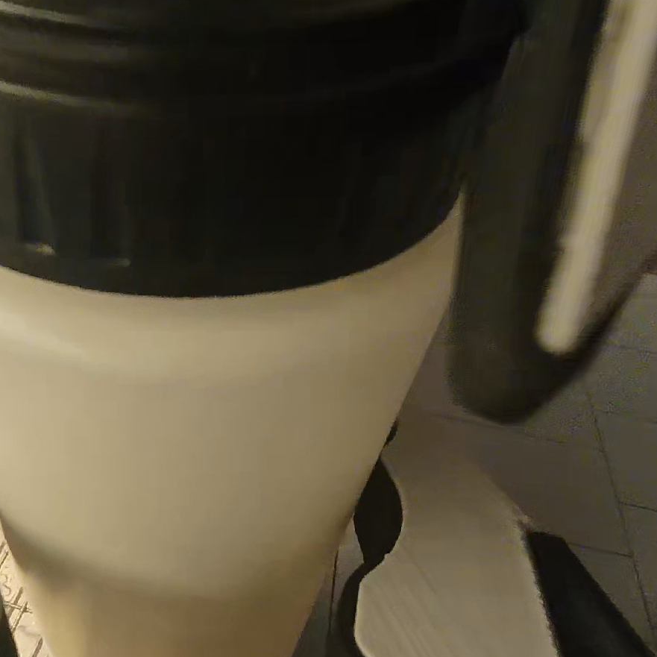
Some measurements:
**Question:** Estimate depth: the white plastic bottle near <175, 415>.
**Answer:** Roughly 6 centimetres.

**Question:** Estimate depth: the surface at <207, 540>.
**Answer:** Roughly 7 centimetres.

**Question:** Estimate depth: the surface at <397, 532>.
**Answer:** Roughly 9 centimetres.

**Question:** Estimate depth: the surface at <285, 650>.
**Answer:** Roughly 11 centimetres.

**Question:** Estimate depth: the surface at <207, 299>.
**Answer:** Roughly 6 centimetres.

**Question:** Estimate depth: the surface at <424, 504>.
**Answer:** Roughly 10 centimetres.

